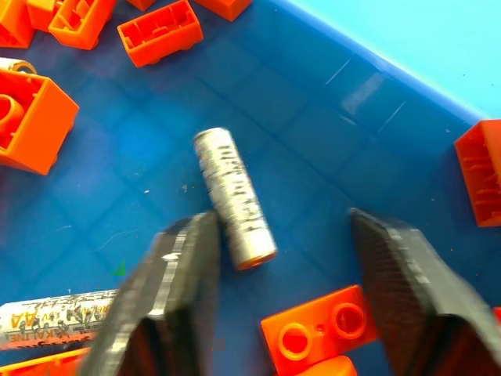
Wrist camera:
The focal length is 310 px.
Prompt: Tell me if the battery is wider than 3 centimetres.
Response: no

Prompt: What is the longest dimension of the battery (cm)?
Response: 4.7 centimetres

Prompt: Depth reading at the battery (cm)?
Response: 9.7 centimetres

